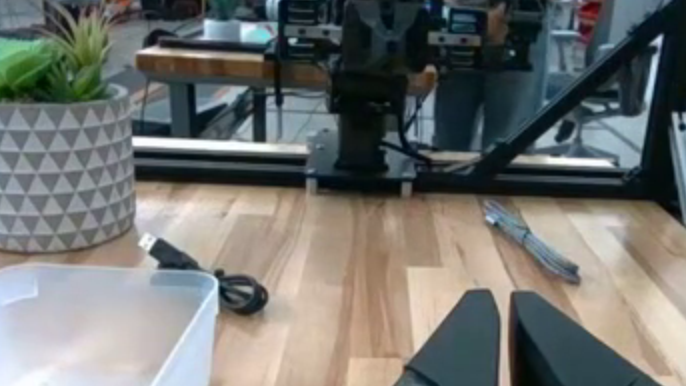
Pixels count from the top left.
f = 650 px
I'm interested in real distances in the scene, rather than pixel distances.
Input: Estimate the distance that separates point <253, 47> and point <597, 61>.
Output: 1433 mm.
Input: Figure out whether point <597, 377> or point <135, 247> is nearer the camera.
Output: Point <597, 377>.
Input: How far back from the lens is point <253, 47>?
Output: 2021 mm.
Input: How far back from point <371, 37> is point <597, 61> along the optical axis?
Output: 100 mm.
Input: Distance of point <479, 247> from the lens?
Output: 612 mm.
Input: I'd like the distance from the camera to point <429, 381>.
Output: 72 mm.
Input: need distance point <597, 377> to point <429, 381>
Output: 19 mm.
